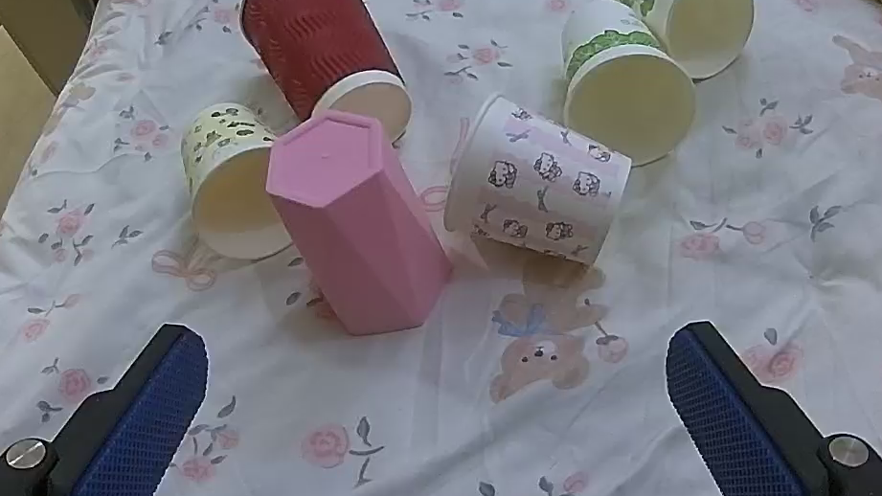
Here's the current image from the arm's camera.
Setting something down next to the pink hexagonal cup at column 345, row 199 but not between the pink-print paper cup at column 531, row 182 and the pink hexagonal cup at column 345, row 199, which side of the pink hexagonal cup at column 345, row 199 should it go, right or left? Left.
To drag a cursor across this photo from the pink-print paper cup at column 531, row 182 to the pink hexagonal cup at column 345, row 199, which way would you move the mouse, right or left? Left.
Poking the red cup at column 307, row 27 so it moves toward the image's vertical centre line: right or left side? Left.
Rejecting the object shown higher in the frame, which of the red cup at column 307, row 27 or the pink-print paper cup at column 531, row 182 would be chosen? The pink-print paper cup.
Picture a shutter sliding down over the image from the top. Which gets covered first: the pink hexagonal cup at column 345, row 199 or the red cup at column 307, row 27? The red cup.
